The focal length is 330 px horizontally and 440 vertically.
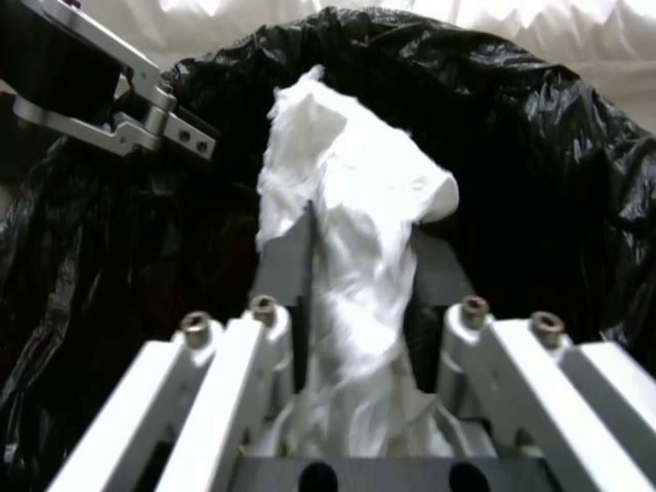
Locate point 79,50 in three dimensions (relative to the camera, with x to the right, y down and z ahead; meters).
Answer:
(-0.100, -0.062, 0.136)

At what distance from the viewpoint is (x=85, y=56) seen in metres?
0.139

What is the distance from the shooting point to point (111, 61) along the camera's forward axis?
14.8 cm

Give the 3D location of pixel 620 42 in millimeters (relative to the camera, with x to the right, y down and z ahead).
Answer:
(372, -196, 408)

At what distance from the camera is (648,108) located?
18.17 inches

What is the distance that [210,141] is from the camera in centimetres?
18.6

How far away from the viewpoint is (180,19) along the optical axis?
0.400m

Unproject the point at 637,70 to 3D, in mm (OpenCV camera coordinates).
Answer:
(411, -179, 428)

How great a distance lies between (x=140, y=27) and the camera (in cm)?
40.3

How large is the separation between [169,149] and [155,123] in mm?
16

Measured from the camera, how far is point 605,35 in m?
0.405

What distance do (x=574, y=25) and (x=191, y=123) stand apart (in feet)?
1.534

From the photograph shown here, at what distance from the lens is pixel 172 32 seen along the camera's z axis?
40.6cm

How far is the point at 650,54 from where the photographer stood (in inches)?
16.26
